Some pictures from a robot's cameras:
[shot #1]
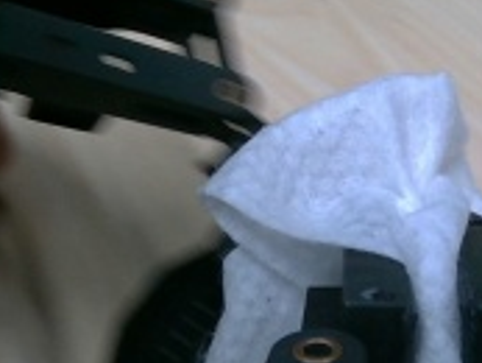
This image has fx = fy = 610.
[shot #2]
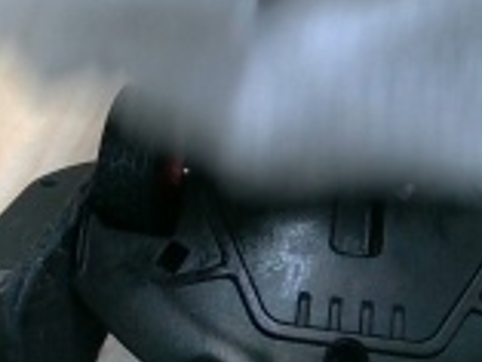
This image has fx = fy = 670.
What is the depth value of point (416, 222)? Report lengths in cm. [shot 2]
Its depth is about 7.7 cm.
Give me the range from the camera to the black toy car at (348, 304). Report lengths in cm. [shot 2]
Its depth is about 7.4 cm.
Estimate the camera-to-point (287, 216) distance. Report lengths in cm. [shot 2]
It's 7.8 cm away.
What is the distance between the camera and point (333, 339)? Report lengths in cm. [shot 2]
I'd say 7.3 cm.
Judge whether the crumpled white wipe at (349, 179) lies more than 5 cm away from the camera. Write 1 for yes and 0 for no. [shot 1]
1
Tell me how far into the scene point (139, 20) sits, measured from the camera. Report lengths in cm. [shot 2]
Depth: 5.1 cm.
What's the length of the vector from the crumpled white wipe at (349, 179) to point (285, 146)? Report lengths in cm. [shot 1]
About 1.1 cm apart.
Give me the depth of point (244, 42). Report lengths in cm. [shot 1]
It's about 24.1 cm away.
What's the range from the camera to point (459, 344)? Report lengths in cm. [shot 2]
The depth is 7.2 cm.
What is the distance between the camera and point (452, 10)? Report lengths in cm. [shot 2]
Around 5.9 cm.
